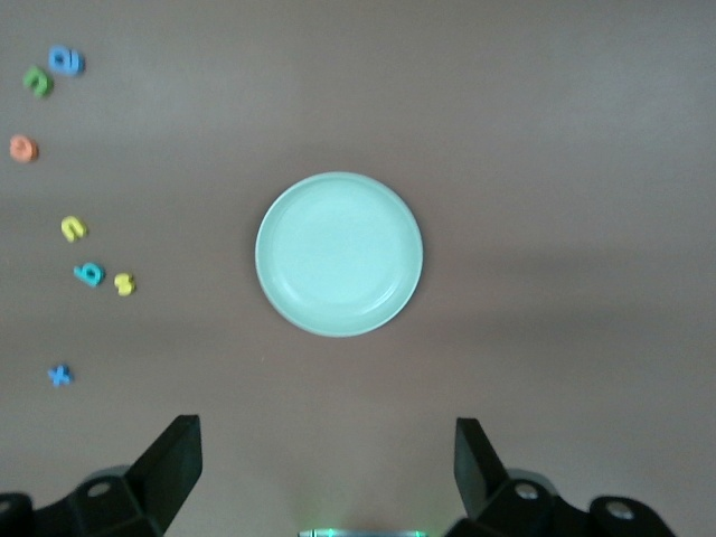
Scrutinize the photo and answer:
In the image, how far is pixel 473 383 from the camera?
582 mm

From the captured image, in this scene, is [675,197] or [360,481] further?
[360,481]

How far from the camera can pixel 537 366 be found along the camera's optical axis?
57.4 cm

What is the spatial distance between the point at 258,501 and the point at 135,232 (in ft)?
1.39

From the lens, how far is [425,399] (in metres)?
0.59

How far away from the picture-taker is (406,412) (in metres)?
0.59

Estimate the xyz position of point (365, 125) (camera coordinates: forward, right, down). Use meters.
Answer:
(0.502, 0.005, -0.168)

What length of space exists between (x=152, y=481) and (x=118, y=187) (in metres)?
0.50

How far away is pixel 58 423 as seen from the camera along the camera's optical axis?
0.61 metres

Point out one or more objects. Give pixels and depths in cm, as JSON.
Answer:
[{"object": "green plate", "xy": [338, 255], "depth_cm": 53.5}]

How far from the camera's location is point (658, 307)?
0.55m

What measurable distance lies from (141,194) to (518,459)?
61.6cm

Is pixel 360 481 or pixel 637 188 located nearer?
pixel 637 188

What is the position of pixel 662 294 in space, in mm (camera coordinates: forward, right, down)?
(547, 385, 31)

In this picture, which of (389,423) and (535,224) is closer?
(535,224)

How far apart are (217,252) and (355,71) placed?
273 mm

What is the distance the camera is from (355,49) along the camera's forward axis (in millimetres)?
482

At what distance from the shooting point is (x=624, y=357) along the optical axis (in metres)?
0.57
